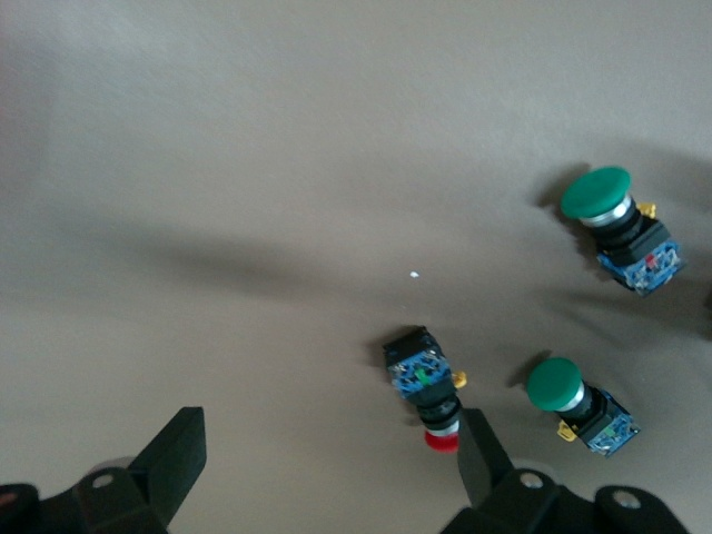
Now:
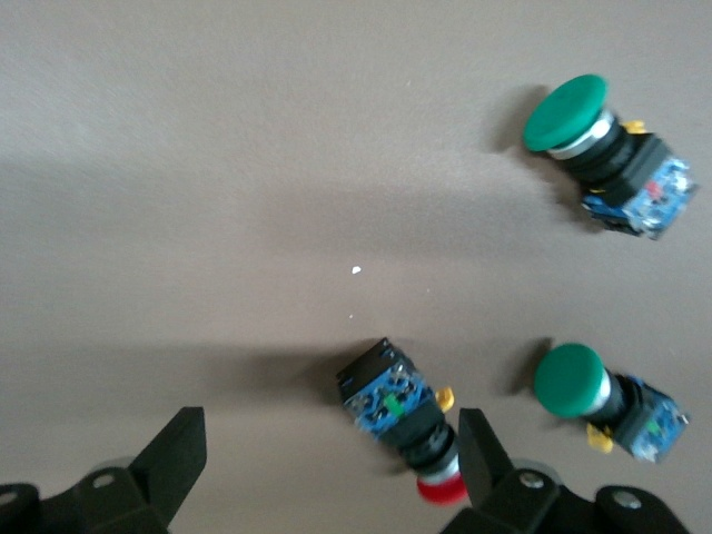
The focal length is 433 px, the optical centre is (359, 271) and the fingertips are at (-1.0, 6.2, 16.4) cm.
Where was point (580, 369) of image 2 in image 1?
[563, 378]
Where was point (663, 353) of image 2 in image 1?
[631, 378]
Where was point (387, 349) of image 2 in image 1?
[425, 336]
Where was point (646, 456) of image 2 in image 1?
[599, 450]
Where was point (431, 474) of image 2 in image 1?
[437, 429]
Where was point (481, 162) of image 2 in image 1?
[525, 213]
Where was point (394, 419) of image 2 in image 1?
[420, 386]
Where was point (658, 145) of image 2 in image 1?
[660, 229]
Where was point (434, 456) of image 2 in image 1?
[442, 417]
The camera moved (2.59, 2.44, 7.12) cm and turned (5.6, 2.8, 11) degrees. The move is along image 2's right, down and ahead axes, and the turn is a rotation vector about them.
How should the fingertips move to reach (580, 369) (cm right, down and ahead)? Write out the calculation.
Same point in image 1: (563, 378)
Lens distortion: small, but there's too little parallax to triangulate reliably
Depth by eye ~ 21.3 cm
Right of the camera ~ 11.0 cm
Down from the camera ~ 4.9 cm
From the fingertips = (right, down, depth) - fingertips = (11.0, 4.9, 21.3) - (-1.0, 6.2, 16.4) = (12.0, -1.3, 4.9) cm
Between the fingers? no
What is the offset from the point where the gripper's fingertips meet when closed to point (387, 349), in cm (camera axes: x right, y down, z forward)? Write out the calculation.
Same point in image 1: (425, 336)
Lens distortion: small
Without the rotation = (425, 336) rotated by (-5.6, -2.8, -11) degrees = (420, 367)
Disparity in x = 420 - 387 = 33 px
Pixels from centre = 420 - 359 = 61 px
Depth = (focal length * move right - pixels from centre * move ahead) / disparity = (433 * 2.59 - 61 * 7.12) / 33 = (1121.47 - 434.32) / 33 = 687.15 / 33 = 20.8 cm
Right of the camera = (x - centre x) * depth / focal length = (387 - 359) * 20.8 / 433 = 1.3 cm
Down from the camera = (y - centre y) * depth / focal length = (349 - 271) * 20.8 / 433 = 3.7 cm
From the fingertips = (right, down, depth) - fingertips = (1.3, 3.7, 20.8) - (-1.0, 6.2, 16.4) = (2.3, -2.5, 4.4) cm
Between the fingers? no
